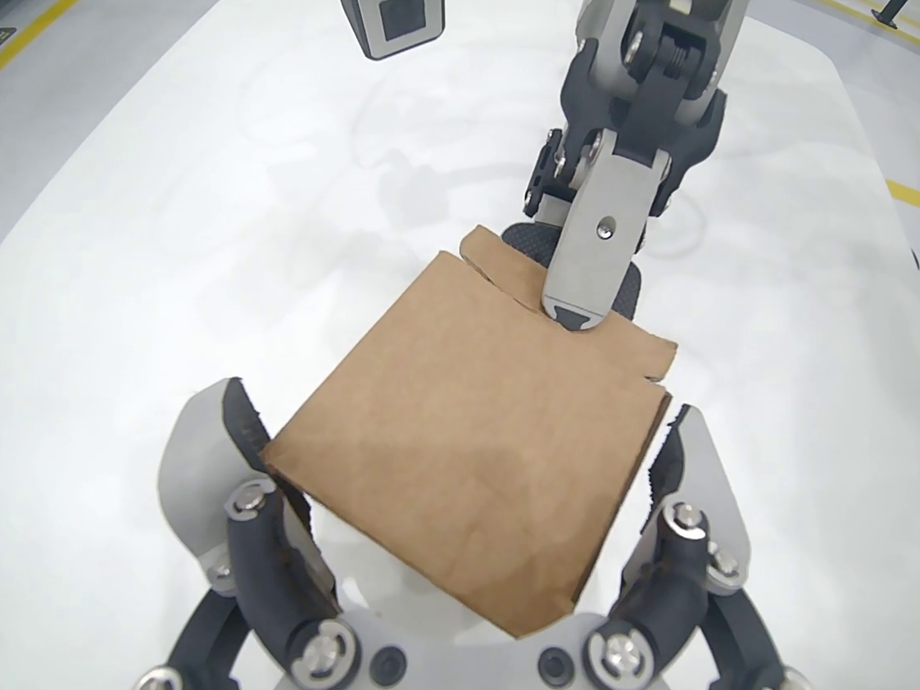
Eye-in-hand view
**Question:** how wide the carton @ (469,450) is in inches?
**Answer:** 3.1

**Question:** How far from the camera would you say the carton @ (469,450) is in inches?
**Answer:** 3.7

